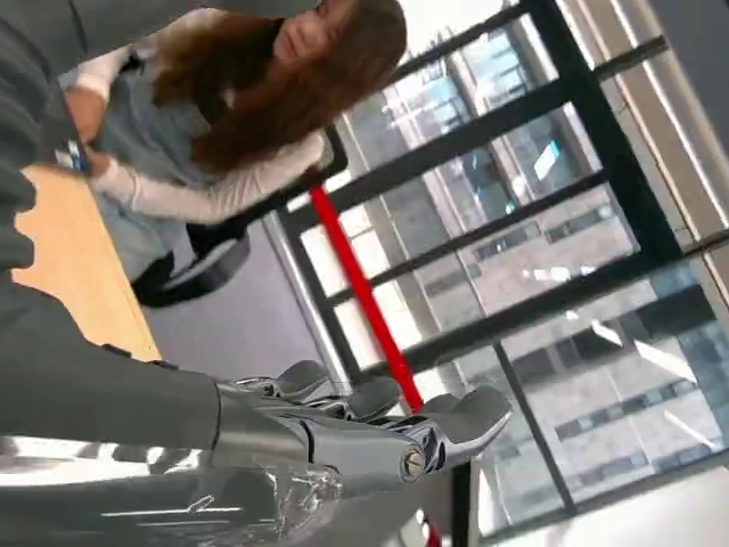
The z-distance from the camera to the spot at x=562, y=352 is 291 cm.
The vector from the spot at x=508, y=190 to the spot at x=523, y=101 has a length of 54 cm.
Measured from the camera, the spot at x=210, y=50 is 94 cm away.
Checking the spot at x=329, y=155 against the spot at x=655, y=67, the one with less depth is the spot at x=329, y=155.
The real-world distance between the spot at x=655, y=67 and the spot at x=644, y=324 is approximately 148 cm.
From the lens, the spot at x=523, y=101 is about 293 cm away.
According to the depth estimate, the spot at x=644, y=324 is 280 cm from the camera.
